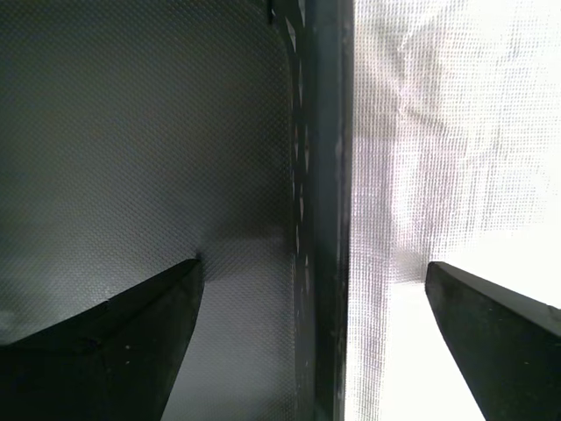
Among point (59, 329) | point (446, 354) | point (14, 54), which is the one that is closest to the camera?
point (59, 329)

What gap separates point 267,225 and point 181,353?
43mm

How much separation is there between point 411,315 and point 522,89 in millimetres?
76

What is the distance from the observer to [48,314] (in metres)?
0.115

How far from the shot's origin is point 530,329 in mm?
66

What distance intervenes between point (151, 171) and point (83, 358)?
0.202ft

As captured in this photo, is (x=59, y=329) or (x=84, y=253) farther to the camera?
(x=84, y=253)

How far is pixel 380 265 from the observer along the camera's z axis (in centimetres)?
11.0

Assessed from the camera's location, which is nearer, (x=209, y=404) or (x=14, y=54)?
(x=14, y=54)

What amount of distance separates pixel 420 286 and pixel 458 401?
50mm

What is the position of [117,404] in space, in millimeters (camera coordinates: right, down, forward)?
(-31, 35, 62)

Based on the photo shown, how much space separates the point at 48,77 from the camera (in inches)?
3.77

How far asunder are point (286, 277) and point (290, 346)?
2.6cm

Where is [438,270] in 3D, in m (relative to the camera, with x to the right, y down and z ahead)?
(0.044, 0.017, 0.098)

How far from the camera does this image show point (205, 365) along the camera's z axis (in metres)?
0.119

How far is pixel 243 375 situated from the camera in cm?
12.0

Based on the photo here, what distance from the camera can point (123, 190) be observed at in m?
0.104

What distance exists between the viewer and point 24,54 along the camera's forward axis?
94mm

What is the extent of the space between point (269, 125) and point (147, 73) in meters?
0.037

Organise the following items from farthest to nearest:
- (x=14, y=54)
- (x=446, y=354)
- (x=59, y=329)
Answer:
(x=446, y=354) → (x=14, y=54) → (x=59, y=329)

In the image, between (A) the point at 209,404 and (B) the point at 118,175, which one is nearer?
(B) the point at 118,175

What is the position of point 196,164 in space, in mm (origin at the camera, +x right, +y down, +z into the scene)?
(-27, -14, 102)

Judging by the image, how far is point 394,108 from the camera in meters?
0.097
